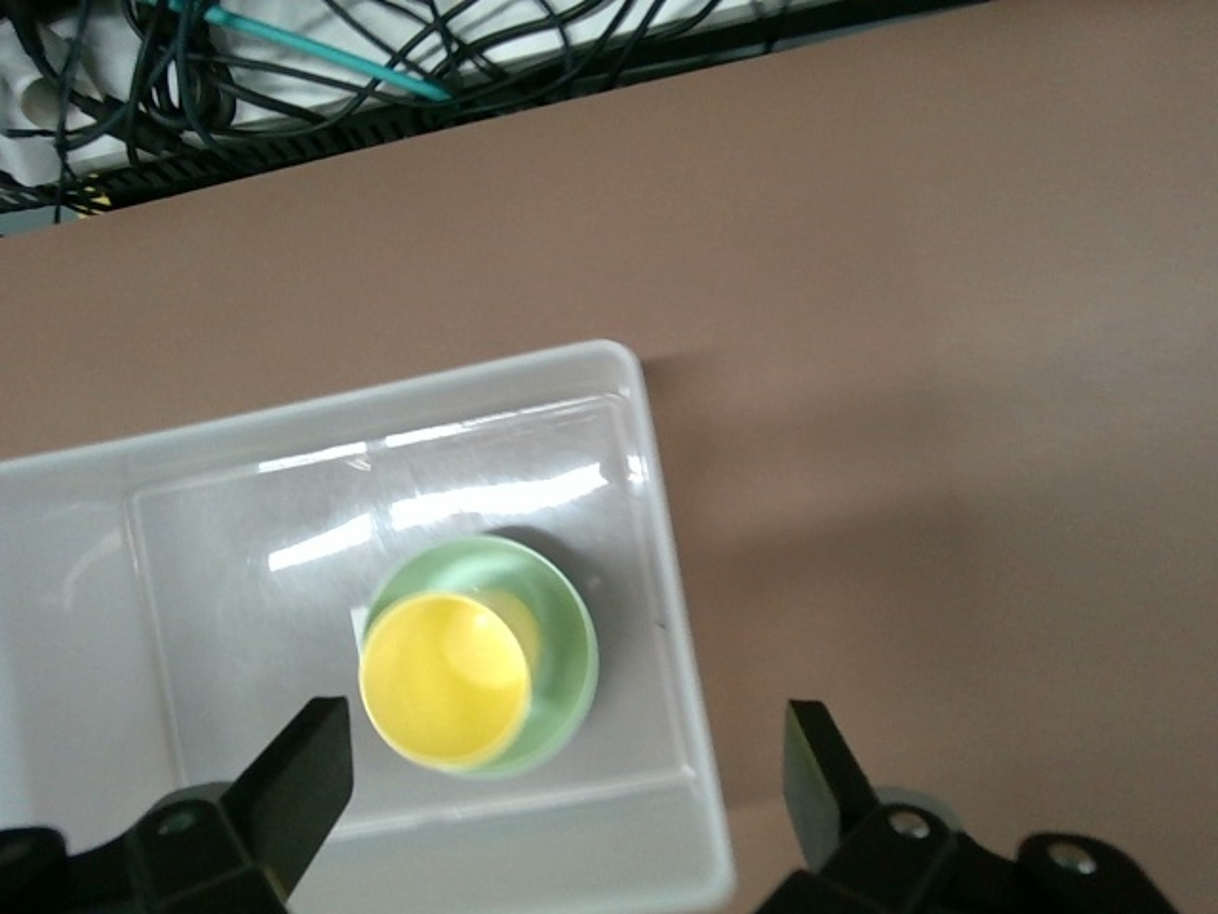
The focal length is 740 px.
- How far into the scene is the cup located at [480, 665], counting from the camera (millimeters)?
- 364 mm or so.
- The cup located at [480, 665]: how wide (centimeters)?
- Looks like 11.4 cm.
